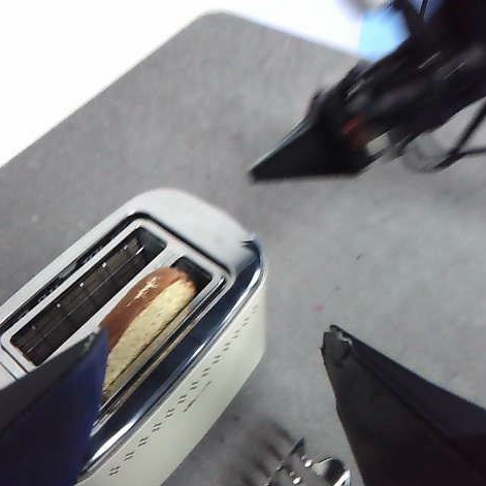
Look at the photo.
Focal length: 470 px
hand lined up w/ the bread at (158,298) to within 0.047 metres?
no
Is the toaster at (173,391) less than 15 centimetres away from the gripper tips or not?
no
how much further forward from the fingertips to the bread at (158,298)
Looks like 18.5 centimetres.
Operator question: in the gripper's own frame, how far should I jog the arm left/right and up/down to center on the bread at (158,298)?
Move the gripper 4.2 centimetres left and 7.9 centimetres down.
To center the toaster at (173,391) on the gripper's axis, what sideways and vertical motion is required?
Go 3.1 centimetres left and 14.3 centimetres down.
